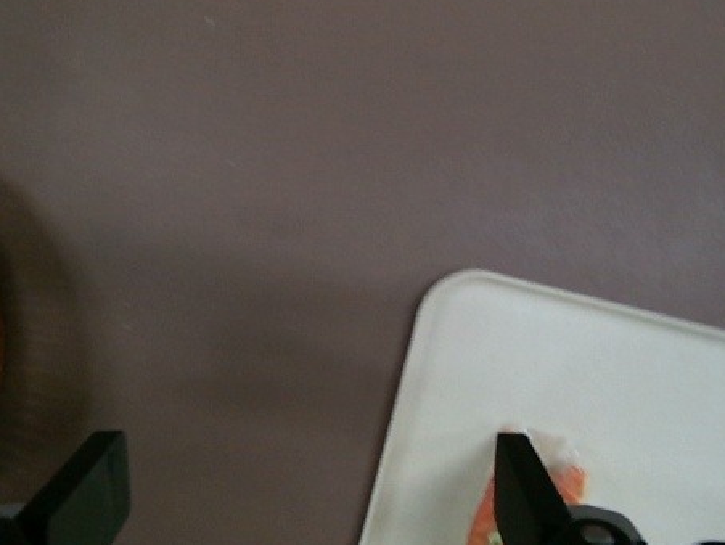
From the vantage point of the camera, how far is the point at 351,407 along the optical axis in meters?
0.38

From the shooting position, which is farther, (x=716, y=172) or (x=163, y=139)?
(x=163, y=139)

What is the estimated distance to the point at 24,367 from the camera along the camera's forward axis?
39.8 cm

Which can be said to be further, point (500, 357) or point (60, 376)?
point (60, 376)

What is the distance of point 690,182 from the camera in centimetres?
34.8

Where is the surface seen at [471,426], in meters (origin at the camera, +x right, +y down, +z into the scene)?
(0.063, 0.089, 0.365)

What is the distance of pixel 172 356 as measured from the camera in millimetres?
388

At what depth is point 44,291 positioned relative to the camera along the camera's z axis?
1.294 feet

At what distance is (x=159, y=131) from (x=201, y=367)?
148 mm

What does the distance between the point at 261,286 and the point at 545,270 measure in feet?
0.55

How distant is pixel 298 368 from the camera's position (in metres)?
0.38

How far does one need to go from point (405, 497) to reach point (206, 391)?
0.14 metres

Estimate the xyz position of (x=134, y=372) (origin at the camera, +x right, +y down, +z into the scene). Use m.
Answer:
(-0.142, 0.062, 0.391)

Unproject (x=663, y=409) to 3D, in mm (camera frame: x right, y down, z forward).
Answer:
(169, 77, 354)

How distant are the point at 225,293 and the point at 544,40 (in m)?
0.24

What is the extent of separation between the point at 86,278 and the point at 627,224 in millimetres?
328

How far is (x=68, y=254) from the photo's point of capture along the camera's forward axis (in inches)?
15.43

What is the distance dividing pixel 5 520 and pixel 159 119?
12.26 inches

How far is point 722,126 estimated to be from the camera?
34.4cm

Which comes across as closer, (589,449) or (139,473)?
(589,449)

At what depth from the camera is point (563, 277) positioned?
35.8 cm
